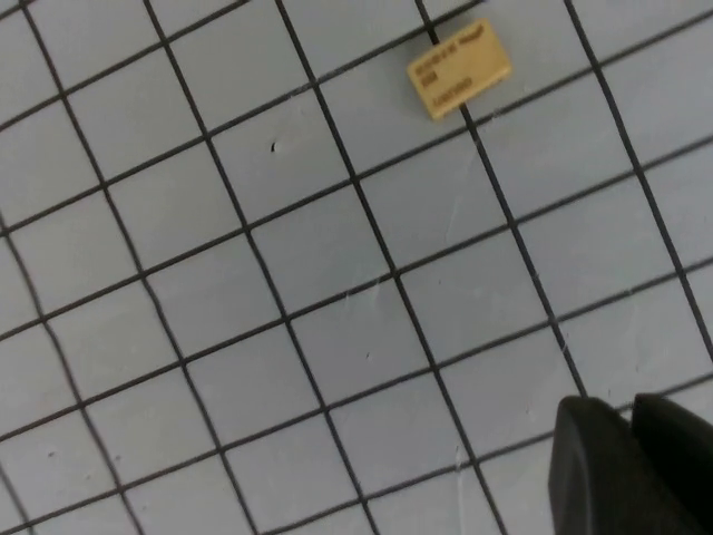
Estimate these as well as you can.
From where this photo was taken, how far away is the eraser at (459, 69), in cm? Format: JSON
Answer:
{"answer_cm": 26.5}
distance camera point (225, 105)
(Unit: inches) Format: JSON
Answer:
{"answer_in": 11.4}
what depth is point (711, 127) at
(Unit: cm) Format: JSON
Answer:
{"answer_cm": 25.9}
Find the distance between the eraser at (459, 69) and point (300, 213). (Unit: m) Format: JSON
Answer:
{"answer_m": 0.087}
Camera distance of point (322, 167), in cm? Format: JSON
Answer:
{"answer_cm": 28.4}
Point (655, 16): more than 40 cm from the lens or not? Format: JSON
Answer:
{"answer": false}
